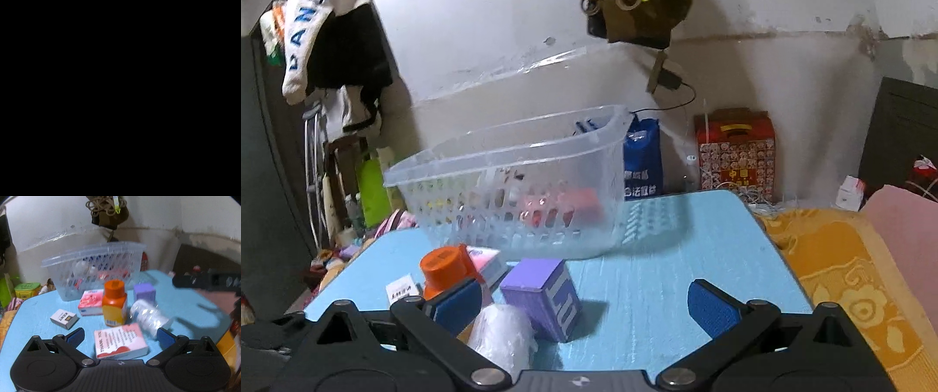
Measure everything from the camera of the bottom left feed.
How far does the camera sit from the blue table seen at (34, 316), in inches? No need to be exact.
9 in
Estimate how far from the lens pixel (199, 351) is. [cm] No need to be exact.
6 cm
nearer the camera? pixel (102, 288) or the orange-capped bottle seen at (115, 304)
the orange-capped bottle seen at (115, 304)
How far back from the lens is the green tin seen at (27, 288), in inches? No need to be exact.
29 in
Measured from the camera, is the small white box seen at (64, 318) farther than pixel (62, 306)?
no
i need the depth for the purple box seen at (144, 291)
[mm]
204 mm
